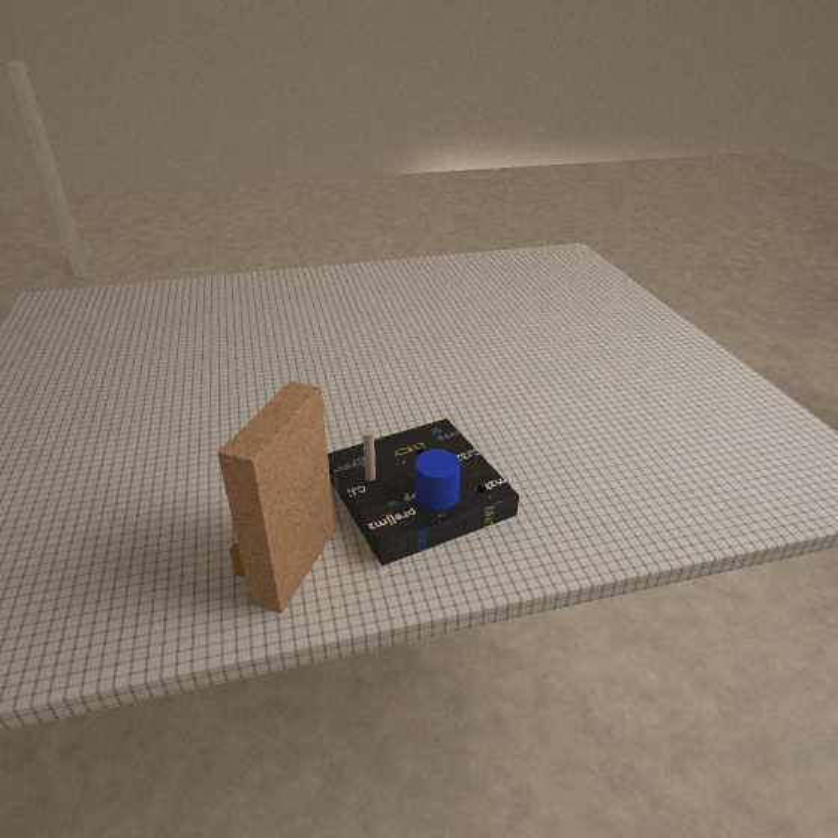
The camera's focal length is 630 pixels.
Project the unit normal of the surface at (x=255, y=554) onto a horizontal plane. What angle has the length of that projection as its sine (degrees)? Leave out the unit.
90
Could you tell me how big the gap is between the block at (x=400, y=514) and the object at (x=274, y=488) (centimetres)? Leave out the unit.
3
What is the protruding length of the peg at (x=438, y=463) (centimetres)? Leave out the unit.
5
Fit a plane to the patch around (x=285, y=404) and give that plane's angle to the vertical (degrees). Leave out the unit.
90
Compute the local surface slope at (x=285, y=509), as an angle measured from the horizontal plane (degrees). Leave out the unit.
90
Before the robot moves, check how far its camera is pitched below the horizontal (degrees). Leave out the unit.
35
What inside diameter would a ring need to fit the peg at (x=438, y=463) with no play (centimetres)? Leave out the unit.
5
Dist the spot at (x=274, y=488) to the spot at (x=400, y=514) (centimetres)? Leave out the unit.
18
